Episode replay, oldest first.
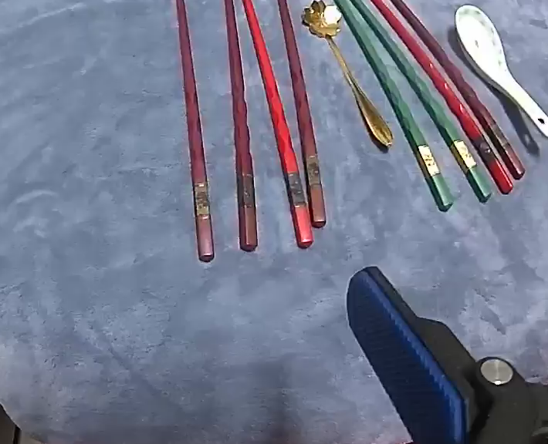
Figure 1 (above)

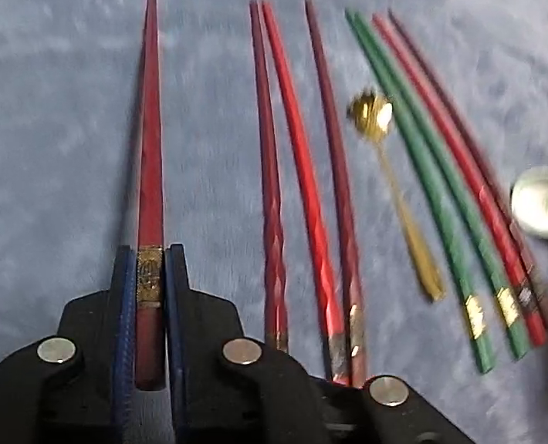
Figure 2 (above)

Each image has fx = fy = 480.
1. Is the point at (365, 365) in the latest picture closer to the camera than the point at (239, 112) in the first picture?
Yes
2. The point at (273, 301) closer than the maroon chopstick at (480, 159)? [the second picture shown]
Yes
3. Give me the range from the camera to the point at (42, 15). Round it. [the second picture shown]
Approximately 9 inches
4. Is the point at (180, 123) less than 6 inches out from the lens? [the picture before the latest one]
No
